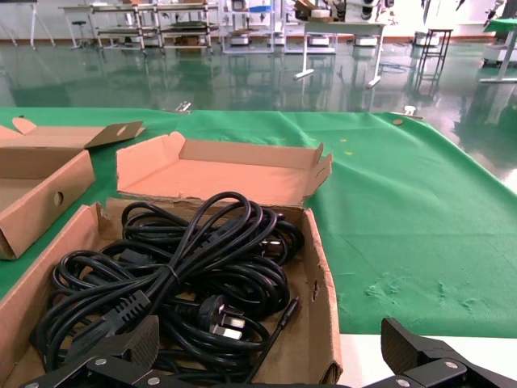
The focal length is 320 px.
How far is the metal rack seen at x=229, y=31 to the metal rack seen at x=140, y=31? 1413 millimeters.
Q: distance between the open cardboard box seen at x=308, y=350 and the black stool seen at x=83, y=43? 6289 millimeters.
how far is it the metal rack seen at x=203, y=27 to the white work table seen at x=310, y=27 2379 millimeters.
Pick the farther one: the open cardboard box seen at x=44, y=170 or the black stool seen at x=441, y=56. The black stool.
